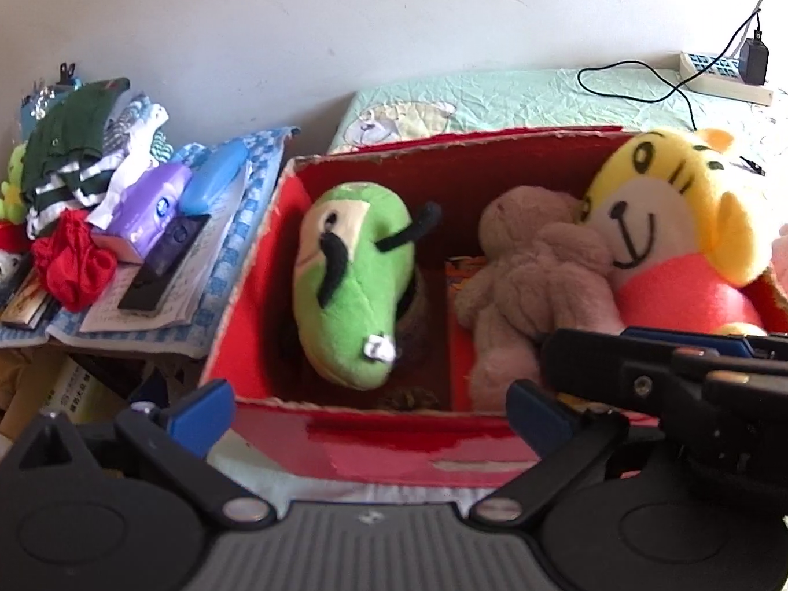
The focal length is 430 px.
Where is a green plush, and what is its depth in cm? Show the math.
Position in the image: (356, 288)
Opposite edges: (292, 274), (405, 293)
Size in the image = √((405 − 292)² + (293 − 274)²) = 115 px
Physical size ≈ 6.7 cm
Distance from the camera = focal length × physical size ÷ size in the image = 430 × 6.7 ÷ 115 = 25.1 cm
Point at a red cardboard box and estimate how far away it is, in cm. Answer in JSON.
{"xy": [269, 300], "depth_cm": 25.8}
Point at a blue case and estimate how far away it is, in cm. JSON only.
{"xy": [214, 178], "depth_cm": 56.7}
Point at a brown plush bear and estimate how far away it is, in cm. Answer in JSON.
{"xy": [529, 271], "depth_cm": 22.7}
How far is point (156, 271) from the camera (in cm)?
49.6
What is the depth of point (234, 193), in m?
0.566
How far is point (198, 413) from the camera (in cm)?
10.6
